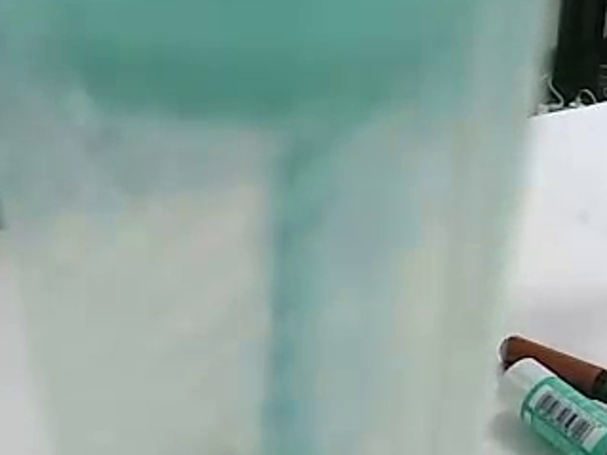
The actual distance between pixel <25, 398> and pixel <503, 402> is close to 15.9 centimetres.
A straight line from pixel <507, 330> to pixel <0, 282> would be 19.2 centimetres long.
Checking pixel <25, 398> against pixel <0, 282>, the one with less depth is pixel <25, 398>.
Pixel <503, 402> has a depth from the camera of 27.9 centimetres.
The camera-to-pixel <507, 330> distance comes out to 30.8 centimetres.
